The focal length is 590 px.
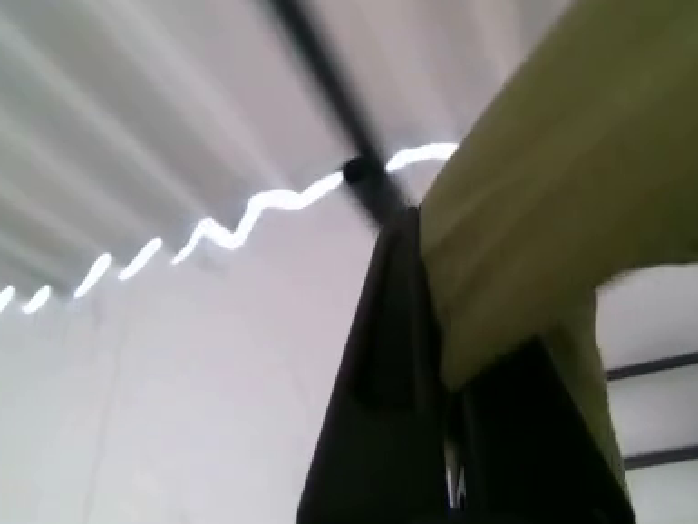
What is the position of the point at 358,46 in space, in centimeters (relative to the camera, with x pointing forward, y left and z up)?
(114.0, -2.0, 42.4)

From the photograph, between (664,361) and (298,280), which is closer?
(664,361)

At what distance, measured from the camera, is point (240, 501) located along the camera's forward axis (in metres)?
1.17

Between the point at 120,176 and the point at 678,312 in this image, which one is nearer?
the point at 678,312

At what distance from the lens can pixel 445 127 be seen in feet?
4.39

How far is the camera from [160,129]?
1.25m

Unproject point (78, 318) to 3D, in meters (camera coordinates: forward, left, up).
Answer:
(1.587, 0.712, -0.148)

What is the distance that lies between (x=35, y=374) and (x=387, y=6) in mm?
1253

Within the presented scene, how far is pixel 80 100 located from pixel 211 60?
0.27 metres

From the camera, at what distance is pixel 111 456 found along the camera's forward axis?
1330 mm

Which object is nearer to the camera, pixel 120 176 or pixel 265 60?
pixel 265 60

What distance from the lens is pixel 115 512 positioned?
125.6cm

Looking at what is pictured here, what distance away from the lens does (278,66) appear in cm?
113.6

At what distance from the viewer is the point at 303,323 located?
131.0cm

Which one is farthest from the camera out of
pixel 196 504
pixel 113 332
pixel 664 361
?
pixel 113 332

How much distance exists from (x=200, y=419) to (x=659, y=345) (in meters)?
0.93

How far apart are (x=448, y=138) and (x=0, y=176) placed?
993 mm

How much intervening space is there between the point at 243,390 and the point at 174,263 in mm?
444

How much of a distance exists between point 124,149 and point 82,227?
29.3 cm

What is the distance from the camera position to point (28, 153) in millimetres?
1240

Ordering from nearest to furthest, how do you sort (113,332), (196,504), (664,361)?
(664,361)
(196,504)
(113,332)

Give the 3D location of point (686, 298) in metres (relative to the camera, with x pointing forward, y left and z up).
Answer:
(1.008, -0.596, -0.064)

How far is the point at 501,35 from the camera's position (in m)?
1.12
